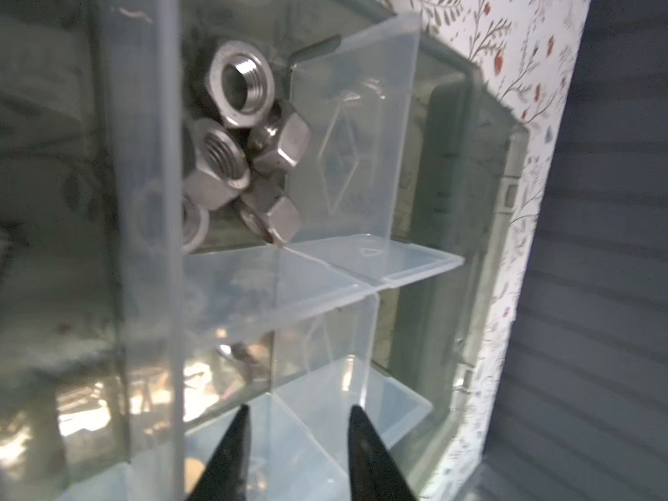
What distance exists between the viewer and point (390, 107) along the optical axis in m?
0.090

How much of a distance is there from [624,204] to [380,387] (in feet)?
1.413

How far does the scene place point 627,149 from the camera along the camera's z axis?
1.345ft

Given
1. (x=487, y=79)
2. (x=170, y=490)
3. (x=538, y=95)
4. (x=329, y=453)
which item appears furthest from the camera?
(x=538, y=95)

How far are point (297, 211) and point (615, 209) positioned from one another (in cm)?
47.9

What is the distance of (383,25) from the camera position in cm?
8.8

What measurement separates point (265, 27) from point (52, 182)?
0.279ft

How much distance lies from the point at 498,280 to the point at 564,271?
0.487 feet

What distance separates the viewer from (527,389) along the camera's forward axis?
1.701 feet

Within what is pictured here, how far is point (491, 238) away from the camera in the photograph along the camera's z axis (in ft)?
1.048

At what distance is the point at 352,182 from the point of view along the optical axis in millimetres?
101

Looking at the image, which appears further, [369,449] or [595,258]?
[595,258]

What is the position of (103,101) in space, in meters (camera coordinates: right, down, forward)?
(-0.066, -0.040, 0.078)

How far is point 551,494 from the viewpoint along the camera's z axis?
51.5 centimetres

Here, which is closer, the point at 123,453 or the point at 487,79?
the point at 123,453

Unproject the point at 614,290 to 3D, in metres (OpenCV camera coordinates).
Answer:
(0.356, 0.048, 0.434)

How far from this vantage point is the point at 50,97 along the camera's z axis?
0.071 metres

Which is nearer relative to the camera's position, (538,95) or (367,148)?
(367,148)

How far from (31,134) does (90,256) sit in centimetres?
3.4

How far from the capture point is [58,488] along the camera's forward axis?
0.091m

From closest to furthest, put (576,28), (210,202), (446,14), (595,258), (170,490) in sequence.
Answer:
(170,490)
(210,202)
(446,14)
(576,28)
(595,258)

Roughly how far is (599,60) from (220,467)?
1.841ft

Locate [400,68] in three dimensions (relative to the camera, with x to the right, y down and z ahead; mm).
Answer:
(18, -47, 87)
